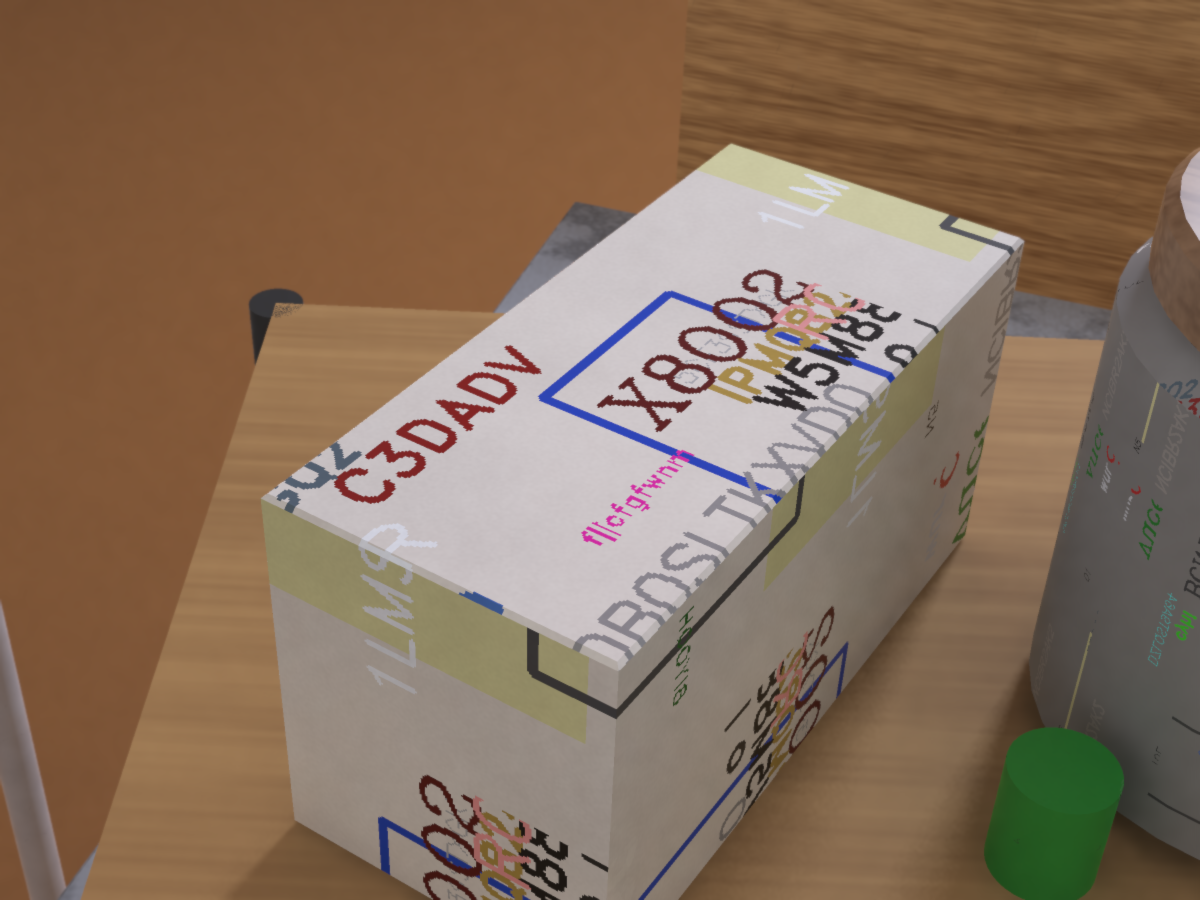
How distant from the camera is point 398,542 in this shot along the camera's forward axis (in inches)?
10.14

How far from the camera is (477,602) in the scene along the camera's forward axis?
0.249 meters

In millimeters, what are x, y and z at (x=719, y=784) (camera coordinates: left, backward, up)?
(-20, -294, -55)

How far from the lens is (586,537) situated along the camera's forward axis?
0.260 metres

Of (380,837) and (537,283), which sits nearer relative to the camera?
(380,837)

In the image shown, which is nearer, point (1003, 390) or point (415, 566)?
point (415, 566)

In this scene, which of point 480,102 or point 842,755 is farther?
point 480,102

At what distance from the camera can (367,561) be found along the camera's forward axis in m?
0.259

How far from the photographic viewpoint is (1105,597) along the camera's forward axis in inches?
11.68

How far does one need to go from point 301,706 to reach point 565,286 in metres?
0.085

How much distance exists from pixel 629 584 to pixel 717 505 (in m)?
0.022

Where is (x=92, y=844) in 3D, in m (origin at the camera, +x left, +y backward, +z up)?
(0.427, -1.513, -0.332)

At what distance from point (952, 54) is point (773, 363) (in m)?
0.922

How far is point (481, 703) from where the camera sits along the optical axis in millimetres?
260

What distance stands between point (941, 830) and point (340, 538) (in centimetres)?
12.2

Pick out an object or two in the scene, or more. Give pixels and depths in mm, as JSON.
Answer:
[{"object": "box", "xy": [634, 536], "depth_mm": 260}]

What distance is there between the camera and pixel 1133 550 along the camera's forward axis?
0.287 meters

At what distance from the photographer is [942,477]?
34.4 cm
